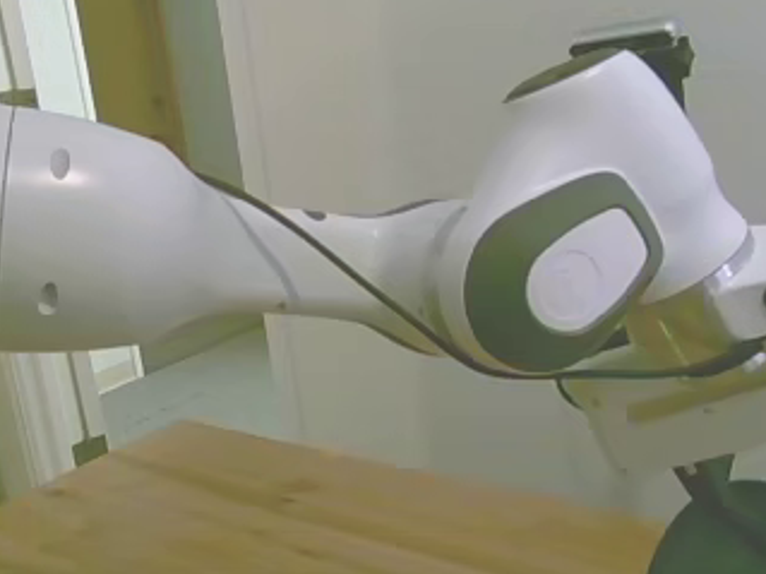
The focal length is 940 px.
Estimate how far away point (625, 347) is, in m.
0.57
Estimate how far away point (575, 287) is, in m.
0.45
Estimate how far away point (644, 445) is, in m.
0.59
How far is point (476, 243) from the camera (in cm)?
45.7
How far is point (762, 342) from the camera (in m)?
0.52
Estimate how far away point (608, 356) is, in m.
0.58
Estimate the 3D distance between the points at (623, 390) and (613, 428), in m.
0.03
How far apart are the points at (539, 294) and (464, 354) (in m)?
0.06
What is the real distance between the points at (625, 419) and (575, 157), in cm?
19.3
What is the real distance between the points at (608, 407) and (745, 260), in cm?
13.1
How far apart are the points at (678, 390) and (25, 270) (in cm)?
38.3
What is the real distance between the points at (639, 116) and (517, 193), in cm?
7.5
